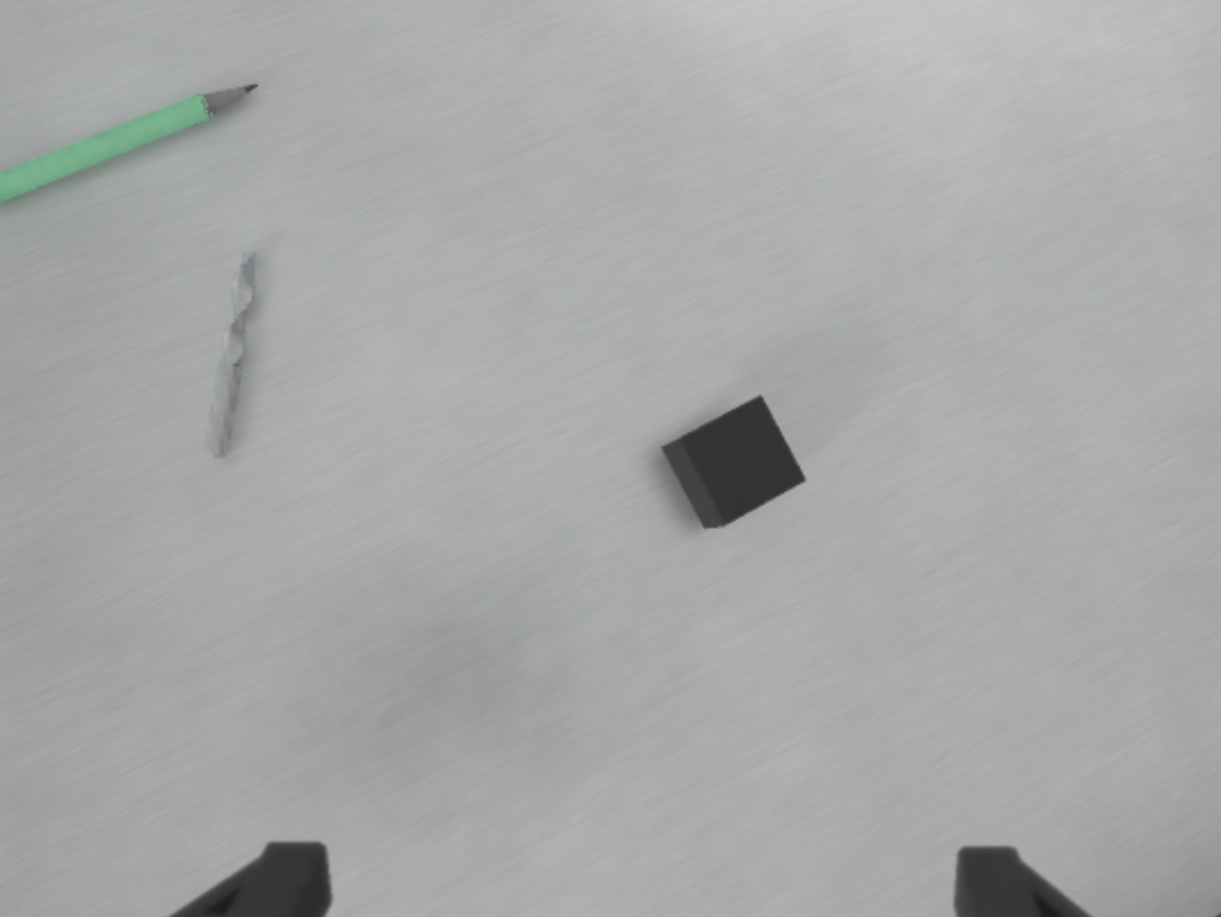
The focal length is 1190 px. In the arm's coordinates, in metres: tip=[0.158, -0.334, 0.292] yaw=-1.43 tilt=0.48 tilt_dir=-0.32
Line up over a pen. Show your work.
Pen: at (115, 140)
Spot straight below the gripper: (527, 678)
Error right in the image ≈ -0.123 m
Error up in the image ≈ 0.158 m
Image right, in the arm's axes = (cos(yaw), sin(yaw)) = (cos(-1.43), sin(-1.43)) = (0.140, -0.990)
Image up, in the arm's axes = (-sin(yaw), cos(yaw)) = (0.990, 0.140)
Move = error right · image right + error up · image up = -0.123 · (0.140, -0.990) + 0.158 · (0.990, 0.140) = (0.139, 0.144) m
New position = tip + move = (0.158, -0.334) + (0.139, 0.144) = (0.297, -0.190) m
Distance to move = √(0.139² + 0.144²) = 0.200 m
Already lined up (within 0.02 m)? 0.200 ≥ 0.02, so no
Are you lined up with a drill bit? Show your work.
Drill bit: at (229, 364)
Spot straight below the gripper: (527, 678)
Error right in the image ≈ -0.089 m
Error up in the image ≈ 0.092 m
Image right, in the arm's axes = (cos(yaw), sin(yaw)) = (cos(-1.43), sin(-1.43)) = (0.140, -0.990)
Image up, in the arm's axes = (-sin(yaw), cos(yaw)) = (0.990, 0.140)
Move = error right · image right + error up · image up = -0.089 · (0.140, -0.990) + 0.092 · (0.990, 0.140) = (0.079, 0.101) m
New position = tip + move = (0.158, -0.334) + (0.079, 0.101) = (0.237, -0.233) m
Distance to move = √(0.079² + 0.101²) = 0.128 m
Lined up (within 0.02 m)? 0.128 ≥ 0.02, so no
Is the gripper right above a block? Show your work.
Block: at (735, 463)
Spot straight below the gripper: (527, 678)
Error right in the image ≈ 0.059 m
Error up in the image ≈ 0.065 m
Image right, in the arm's axes = (cos(yaw), sin(yaw)) = (cos(-1.43), sin(-1.43)) = (0.140, -0.990)
Image up, in the arm's axes = (-sin(yaw), cos(yaw)) = (0.990, 0.140)
Move = error right · image right + error up · image up = 0.059 · (0.140, -0.990) + 0.065 · (0.990, 0.140) = (0.073, -0.049) m
New position = tip + move = (0.158, -0.334) + (0.073, -0.049) = (0.231, -0.383) m
Distance to move = √(0.073² + (-0.049)²) = 0.088 m
Lined up (within 0.02 m)? 0.088 ≥ 0.02, so no
